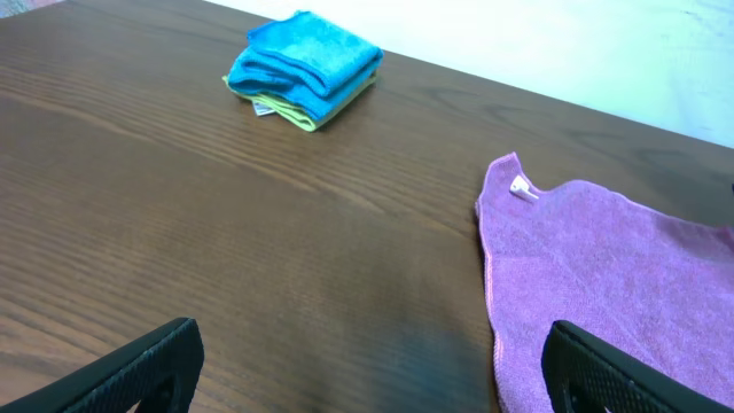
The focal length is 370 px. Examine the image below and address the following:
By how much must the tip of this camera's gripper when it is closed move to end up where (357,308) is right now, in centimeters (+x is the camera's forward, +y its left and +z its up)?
(15.9, 0.8, -3.5)

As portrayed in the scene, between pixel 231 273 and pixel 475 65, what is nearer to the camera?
pixel 231 273

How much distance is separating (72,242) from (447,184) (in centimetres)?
30.7

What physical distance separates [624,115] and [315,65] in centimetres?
49.1

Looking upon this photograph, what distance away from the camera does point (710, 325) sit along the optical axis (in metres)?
0.298

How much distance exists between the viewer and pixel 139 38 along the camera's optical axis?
0.469 metres

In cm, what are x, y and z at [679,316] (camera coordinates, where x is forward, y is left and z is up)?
(29.9, -25.2, -8.8)

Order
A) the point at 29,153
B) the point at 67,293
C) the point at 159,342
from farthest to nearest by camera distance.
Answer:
the point at 29,153 → the point at 67,293 → the point at 159,342

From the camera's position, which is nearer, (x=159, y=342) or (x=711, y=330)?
(x=159, y=342)

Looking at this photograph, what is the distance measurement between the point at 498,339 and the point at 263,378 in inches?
6.13

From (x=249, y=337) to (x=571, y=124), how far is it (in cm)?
49.1

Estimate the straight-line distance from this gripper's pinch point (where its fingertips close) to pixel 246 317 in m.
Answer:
0.165

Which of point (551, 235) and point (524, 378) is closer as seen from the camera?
point (524, 378)

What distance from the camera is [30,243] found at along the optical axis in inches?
9.63

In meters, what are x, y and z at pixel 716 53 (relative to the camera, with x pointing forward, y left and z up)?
(0.492, -0.461, 0.205)

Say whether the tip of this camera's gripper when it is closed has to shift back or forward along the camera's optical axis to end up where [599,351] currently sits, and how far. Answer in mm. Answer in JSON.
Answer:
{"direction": "back", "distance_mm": 20}

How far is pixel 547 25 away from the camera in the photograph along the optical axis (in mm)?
519

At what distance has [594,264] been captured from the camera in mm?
324

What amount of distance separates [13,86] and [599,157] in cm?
64.0

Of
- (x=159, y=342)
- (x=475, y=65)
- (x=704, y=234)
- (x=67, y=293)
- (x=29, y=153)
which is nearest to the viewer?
(x=159, y=342)

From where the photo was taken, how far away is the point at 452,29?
55.1 cm

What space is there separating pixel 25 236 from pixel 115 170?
79mm

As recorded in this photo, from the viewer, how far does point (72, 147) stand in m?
0.314

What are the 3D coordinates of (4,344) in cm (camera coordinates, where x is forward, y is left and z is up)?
(20.0, 19.8, -7.4)

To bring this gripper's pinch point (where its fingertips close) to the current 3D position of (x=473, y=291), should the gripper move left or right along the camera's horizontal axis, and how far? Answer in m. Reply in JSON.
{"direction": "right", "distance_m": 0.079}

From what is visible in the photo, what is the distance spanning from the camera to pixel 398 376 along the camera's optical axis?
8.90 inches

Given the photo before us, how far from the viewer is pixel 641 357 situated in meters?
0.265
